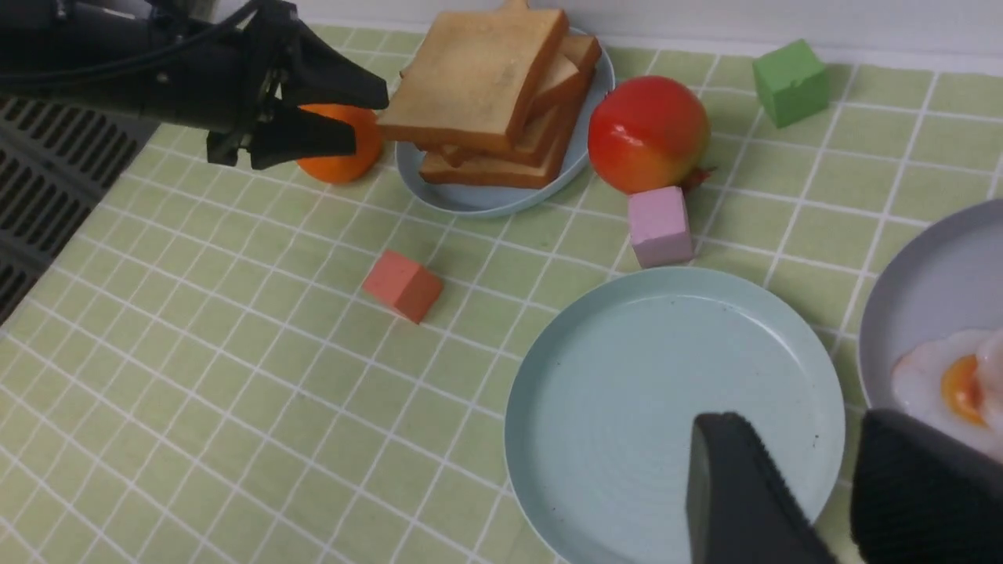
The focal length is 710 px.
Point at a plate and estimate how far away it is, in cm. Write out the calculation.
Pixel: (677, 345)
Endpoints: (509, 472), (829, 358)
Apparent size = sqrt((829 - 509)^2 + (472 - 358)^2) = 340 px
Real size: about 18.7 cm
Depth = focal length * real size / apparent size = 710 * 18.7 / 340 = 39.0 cm
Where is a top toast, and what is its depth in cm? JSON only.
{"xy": [461, 100], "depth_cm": 50.5}
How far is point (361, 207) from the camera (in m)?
0.60
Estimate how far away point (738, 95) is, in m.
0.50
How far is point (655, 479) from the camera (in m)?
0.39
